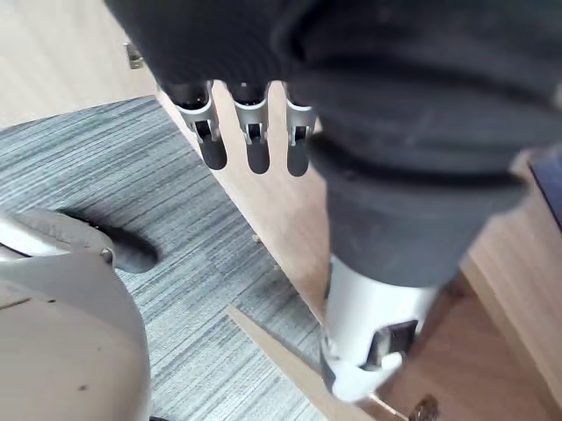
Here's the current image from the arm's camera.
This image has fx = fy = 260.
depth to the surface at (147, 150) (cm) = 56
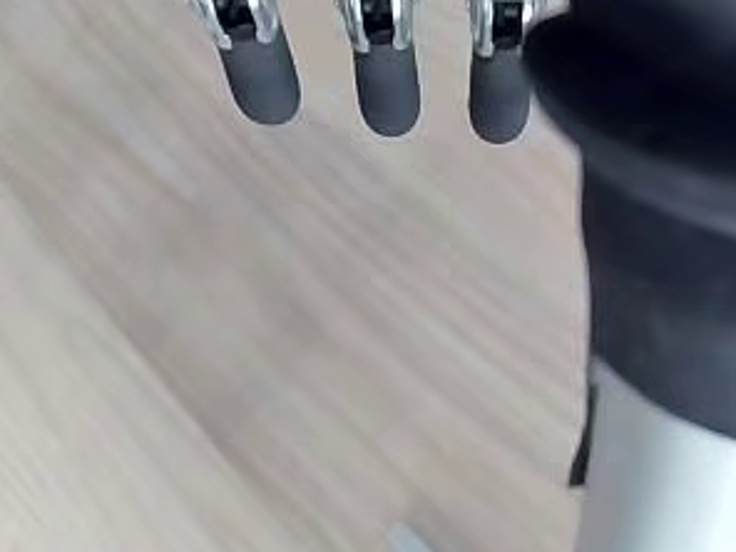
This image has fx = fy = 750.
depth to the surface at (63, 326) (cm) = 63
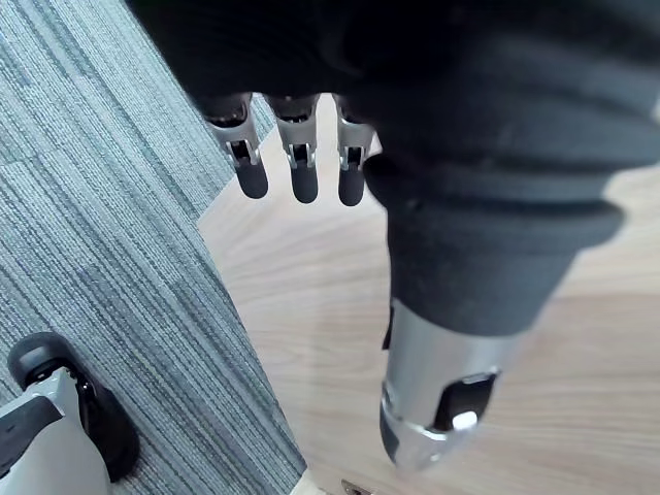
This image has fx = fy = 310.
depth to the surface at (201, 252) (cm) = 49
